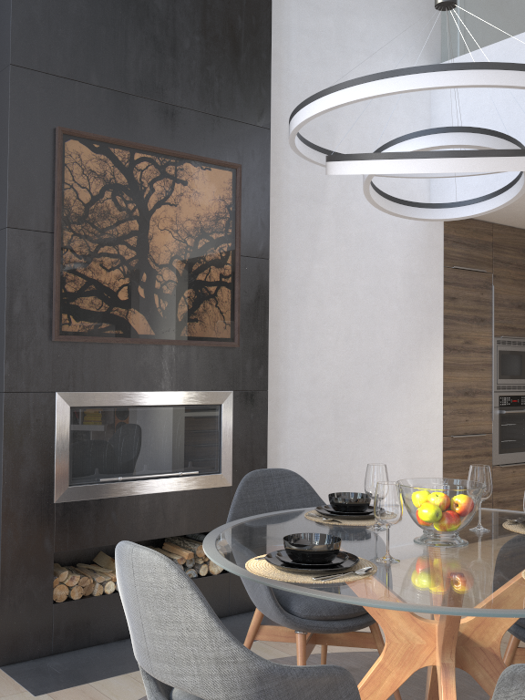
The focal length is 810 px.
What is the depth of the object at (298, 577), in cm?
221.2
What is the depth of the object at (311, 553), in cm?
220.9
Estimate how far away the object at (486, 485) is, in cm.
275.0
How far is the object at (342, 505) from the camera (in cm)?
300.4
